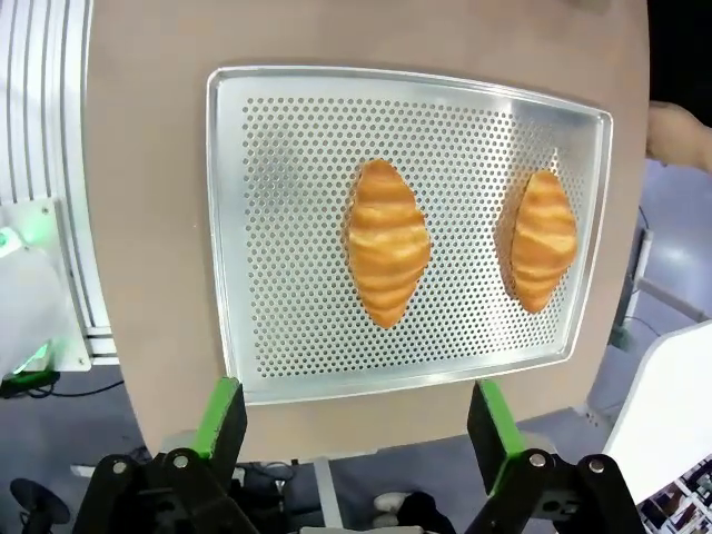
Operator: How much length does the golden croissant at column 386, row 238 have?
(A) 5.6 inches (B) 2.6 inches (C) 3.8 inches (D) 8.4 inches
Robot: (A)
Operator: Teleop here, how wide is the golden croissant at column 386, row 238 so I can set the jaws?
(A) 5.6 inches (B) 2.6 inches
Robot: (B)
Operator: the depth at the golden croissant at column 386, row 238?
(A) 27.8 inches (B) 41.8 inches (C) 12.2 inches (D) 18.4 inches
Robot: (C)
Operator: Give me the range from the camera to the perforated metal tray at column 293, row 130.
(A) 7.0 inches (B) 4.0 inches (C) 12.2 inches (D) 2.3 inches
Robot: (C)
